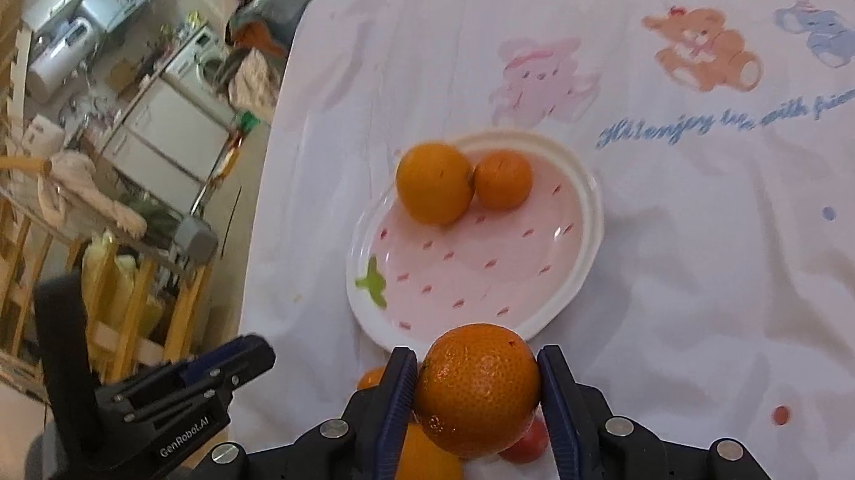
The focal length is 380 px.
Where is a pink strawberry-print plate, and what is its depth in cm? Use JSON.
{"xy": [510, 269], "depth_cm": 26.6}
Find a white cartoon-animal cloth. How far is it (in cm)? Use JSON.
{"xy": [784, 291], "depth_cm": 16.6}
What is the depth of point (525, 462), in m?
0.186
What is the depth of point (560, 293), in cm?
22.0
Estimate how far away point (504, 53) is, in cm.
37.5
